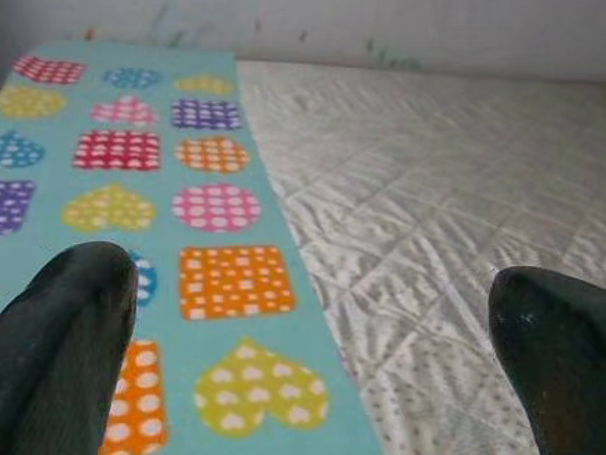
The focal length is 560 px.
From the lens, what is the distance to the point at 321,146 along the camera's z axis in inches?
40.69

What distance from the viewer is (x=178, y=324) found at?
0.595 metres

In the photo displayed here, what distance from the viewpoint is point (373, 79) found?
4.704ft

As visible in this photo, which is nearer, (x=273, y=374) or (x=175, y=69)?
(x=273, y=374)

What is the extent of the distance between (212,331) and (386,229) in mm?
333

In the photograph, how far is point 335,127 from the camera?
1128 millimetres

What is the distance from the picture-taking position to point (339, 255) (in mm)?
747

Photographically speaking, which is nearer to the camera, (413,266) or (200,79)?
(413,266)

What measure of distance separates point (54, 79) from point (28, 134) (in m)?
0.238

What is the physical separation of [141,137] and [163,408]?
58.0 centimetres

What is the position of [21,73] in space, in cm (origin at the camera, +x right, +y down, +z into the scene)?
(-54.9, -29.9, 107.8)

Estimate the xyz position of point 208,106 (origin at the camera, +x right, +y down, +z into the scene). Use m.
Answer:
(-0.186, -0.238, 1.111)

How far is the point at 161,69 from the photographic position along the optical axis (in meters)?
1.237

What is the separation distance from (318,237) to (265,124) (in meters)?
0.385

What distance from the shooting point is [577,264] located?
0.812 meters

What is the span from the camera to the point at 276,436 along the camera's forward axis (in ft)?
1.601

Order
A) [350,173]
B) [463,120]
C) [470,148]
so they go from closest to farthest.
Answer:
1. [350,173]
2. [470,148]
3. [463,120]

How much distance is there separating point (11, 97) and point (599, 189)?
108.1 centimetres

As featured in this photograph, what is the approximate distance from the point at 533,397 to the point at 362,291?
604 mm

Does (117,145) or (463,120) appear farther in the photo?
(463,120)

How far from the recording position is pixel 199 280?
0.665m

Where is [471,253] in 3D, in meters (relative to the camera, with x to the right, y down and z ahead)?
(0.238, 0.037, 0.797)

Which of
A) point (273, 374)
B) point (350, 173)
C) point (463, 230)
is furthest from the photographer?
point (350, 173)
